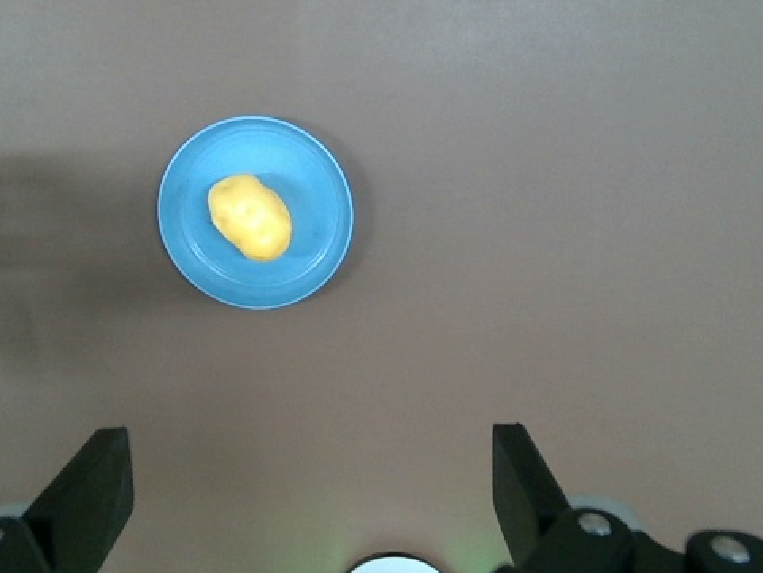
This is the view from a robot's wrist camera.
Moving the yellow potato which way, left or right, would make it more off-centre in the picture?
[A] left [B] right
[A]
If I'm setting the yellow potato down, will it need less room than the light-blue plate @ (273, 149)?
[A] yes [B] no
[A]
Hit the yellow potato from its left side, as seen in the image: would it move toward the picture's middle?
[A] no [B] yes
[B]
